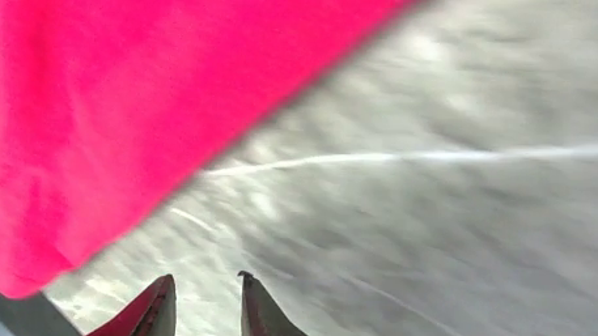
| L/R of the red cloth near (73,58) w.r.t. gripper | left |
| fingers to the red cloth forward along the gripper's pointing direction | 42 mm |
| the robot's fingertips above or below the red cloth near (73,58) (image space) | below |
